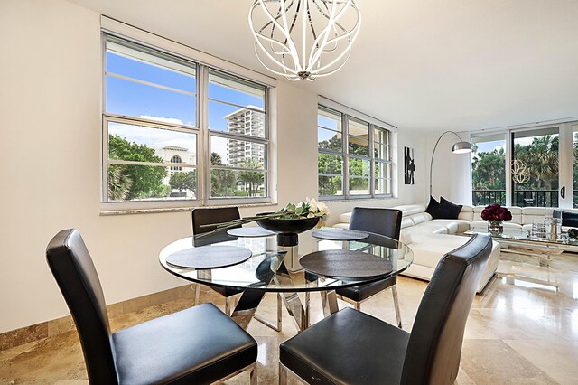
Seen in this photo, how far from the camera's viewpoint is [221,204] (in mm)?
2852

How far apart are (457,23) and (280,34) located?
4.84 ft

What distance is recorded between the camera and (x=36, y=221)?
6.02 ft

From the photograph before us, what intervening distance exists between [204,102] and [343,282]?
95.2 inches

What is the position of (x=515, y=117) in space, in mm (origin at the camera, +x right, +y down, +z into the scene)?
(4255, -1401, 4895)

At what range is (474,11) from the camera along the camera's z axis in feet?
6.57

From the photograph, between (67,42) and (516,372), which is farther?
(67,42)

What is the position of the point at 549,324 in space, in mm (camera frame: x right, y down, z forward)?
(2028, 1030, 2025)

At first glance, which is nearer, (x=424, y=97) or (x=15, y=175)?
(x=15, y=175)

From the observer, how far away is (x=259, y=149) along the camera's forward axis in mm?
3287

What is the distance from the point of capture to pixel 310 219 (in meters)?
1.45

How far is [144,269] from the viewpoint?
2.29m

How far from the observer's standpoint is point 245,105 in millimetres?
3146

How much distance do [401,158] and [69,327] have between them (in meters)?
5.97

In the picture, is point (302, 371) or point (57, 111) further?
point (57, 111)

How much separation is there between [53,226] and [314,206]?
1.91 metres

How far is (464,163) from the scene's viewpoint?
237 inches

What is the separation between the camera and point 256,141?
321cm

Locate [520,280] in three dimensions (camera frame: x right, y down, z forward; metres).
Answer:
(2.62, 0.99, 2.94)

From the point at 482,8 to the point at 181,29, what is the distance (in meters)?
2.42

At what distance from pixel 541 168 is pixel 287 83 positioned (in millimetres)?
5473

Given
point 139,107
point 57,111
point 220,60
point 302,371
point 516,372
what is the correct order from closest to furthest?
point 302,371 < point 516,372 < point 57,111 < point 139,107 < point 220,60

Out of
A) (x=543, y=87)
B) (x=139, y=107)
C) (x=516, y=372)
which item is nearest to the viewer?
(x=516, y=372)
